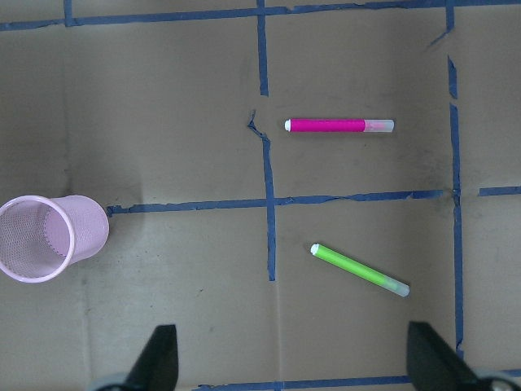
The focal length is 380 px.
(1) How far are the tips of the gripper jaws from the cup, in centimeters?
Solution: 41.4 cm
(2) Moving forward 18 cm along where it's aimed, does the hand stay short of the pink pen? Write 1 for yes and 0 for no.
Solution: 1
(3) How much should the hand move up or down, in its own frame, to line up with the pink pen, in centimeters?
Solution: 11.5 cm up
(4) State whether the pink pen appears left or right of the gripper.
Solution: right
